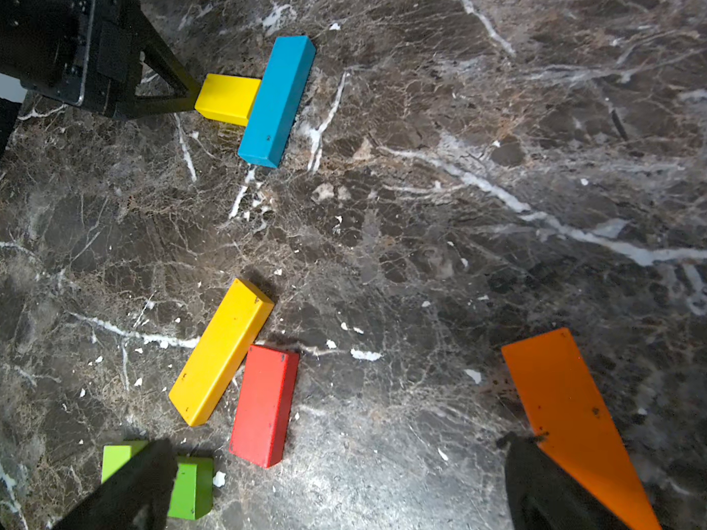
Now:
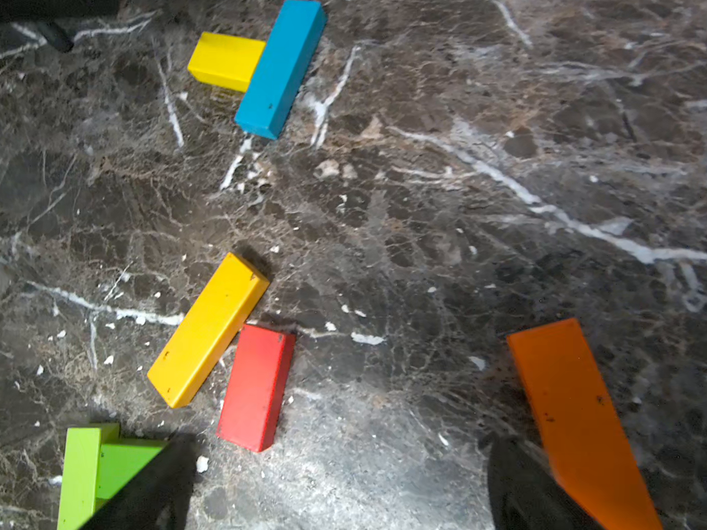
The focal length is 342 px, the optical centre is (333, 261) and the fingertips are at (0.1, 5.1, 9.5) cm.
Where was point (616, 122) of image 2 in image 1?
[605, 121]
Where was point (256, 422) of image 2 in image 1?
[264, 438]
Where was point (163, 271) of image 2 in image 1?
[182, 298]
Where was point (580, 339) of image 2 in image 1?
[573, 348]
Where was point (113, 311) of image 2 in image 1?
[141, 337]
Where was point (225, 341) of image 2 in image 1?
[236, 362]
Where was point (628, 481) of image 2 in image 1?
[633, 497]
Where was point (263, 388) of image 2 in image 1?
[269, 405]
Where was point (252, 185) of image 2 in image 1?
[256, 213]
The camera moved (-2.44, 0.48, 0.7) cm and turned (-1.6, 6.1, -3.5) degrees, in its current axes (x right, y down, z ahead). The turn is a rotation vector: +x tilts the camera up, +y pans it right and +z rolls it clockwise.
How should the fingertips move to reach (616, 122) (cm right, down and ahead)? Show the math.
In image 1: (605, 121)
Lens distortion: small
Corrected for the turn = (605, 121) rotated by (1.6, -6.1, 3.5) degrees = (560, 136)
Parallax in x = 560 − 616 = -56 px
Pixels from centre = 560 − 333 = 227 px
Depth = (focal length × move right − pixels from centre × move ahead) / parallax = (342 × (-2.44) − 227 × 0.7) / (-56) = (-834.48 − 158.9) / (-56) = -993.38 / (-56) = 17.7 cm
Right of the camera ≈ 14.7 cm
Down from the camera ≈ -6.8 cm
From the fingertips = (right, down, depth) − fingertips = (14.7, -6.8, 17.7) − (0.1, 5.1, 9.5) = (14.6, -11.9, 8.2) cm
Between the fingers? no
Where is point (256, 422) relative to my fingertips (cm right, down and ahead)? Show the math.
In image 1: (264, 438)
Lens distortion: small
Corrected for the turn = (264, 438) rotated by (1.6, -6.1, 3.5) degrees = (216, 425)
Parallax in x = 216 − 256 = -40 px
Pixels from centre = 216 − 333 = -117 px
Depth = (focal length × move right − pixels from centre × move ahead) / parallax = (342 × (-2.44) − (-117) × 0.7) / (-40) = (-834.48 − (-81.9)) / (-40) = -752.58 / (-40) = 18.8 cm
Right of the camera ≈ -4.2 cm
Down from the camera ≈ 8.2 cm
From the fingertips = (right, down, depth) − fingertips = (-4.2, 8.2, 18.8) − (0.1, 5.1, 9.5) = (-4.3, 3.1, 9.3) cm
Between the fingers? no
